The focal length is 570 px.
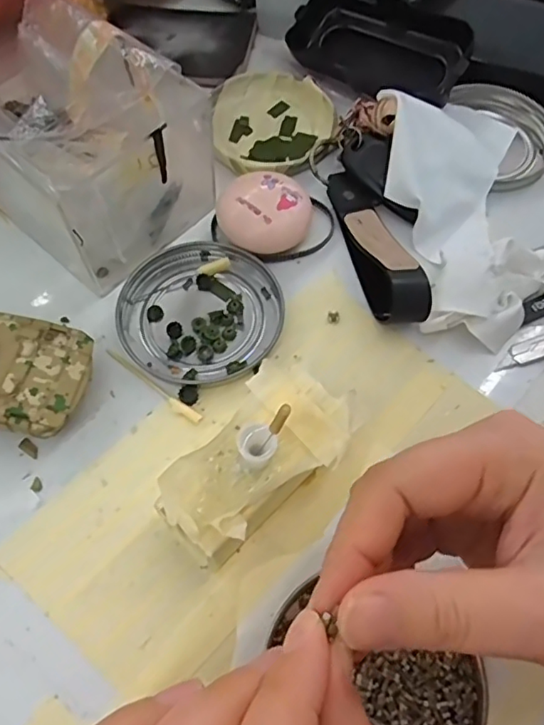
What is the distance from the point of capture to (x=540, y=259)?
28.3 cm

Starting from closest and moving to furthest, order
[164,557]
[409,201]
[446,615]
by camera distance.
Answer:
[446,615] < [164,557] < [409,201]

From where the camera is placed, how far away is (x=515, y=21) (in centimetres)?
37.1

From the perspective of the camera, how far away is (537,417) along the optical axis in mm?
265

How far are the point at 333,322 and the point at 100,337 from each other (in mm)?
115

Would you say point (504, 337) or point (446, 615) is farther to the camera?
point (504, 337)

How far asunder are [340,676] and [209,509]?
83mm

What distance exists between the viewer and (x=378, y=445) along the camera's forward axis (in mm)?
255

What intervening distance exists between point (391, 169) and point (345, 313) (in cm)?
8.4

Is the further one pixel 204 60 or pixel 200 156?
pixel 204 60

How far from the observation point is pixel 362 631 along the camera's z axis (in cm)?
14.1

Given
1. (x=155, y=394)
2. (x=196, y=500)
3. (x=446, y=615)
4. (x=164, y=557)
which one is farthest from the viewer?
(x=155, y=394)

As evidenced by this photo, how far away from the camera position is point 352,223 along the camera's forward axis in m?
0.31

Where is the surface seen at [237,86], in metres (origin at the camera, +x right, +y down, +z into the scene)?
(-0.021, -0.172, 0.355)

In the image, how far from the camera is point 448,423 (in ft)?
0.86

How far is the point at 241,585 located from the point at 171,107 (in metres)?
0.23

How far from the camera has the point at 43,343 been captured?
25.2 cm

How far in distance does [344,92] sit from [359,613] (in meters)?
0.32

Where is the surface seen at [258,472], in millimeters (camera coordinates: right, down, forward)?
(-5, 42, 216)

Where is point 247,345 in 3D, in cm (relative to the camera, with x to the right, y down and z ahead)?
(-1.2, -0.8, 27.7)

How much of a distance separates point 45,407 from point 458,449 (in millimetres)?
168

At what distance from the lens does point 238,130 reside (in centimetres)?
34.3

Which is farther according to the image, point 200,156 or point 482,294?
point 200,156
